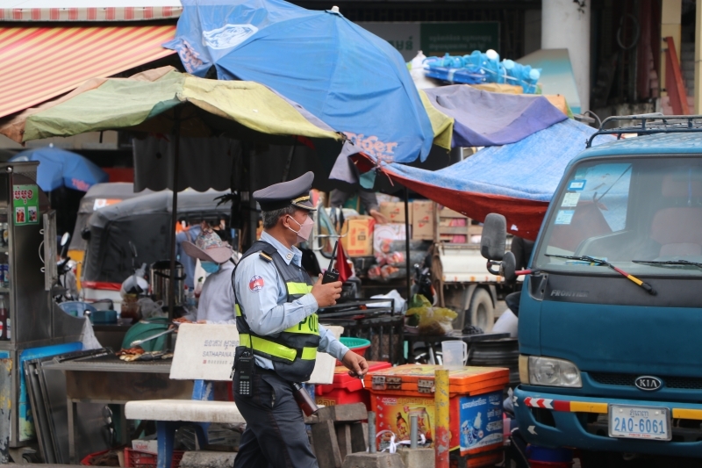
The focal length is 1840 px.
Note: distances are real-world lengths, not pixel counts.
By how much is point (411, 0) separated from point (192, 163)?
22850 mm

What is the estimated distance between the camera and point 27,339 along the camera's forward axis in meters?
15.0

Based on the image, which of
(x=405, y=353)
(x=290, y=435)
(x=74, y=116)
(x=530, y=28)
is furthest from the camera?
(x=530, y=28)

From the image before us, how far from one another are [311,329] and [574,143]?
10954mm

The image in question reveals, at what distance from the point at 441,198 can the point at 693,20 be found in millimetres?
29175

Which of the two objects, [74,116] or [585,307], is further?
[74,116]

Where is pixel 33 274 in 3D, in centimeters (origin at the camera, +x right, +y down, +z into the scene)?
(-262, 33, 1517)

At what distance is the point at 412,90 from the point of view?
18.2 m

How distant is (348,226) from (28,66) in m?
12.3

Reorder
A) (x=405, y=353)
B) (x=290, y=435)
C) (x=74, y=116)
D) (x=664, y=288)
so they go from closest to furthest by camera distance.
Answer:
1. (x=290, y=435)
2. (x=664, y=288)
3. (x=74, y=116)
4. (x=405, y=353)

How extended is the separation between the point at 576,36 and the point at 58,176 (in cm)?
1210

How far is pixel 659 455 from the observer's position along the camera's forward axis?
1096 centimetres

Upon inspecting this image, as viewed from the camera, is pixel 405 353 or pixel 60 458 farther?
pixel 405 353

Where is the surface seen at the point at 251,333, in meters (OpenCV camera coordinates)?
(-0.50, 0.50, 9.27)

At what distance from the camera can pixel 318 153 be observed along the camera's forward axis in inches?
790

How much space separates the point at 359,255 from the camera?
29.1 m

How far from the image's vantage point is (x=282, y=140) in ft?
65.6

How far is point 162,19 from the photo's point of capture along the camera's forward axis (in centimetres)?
1928

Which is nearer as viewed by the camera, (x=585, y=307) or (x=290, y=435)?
(x=290, y=435)

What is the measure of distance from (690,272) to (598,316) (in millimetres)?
608

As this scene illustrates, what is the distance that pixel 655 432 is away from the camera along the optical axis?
10586mm

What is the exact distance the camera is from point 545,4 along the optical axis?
39750 mm

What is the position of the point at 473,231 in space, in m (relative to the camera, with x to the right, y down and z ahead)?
(2.04, -0.04, 30.64)
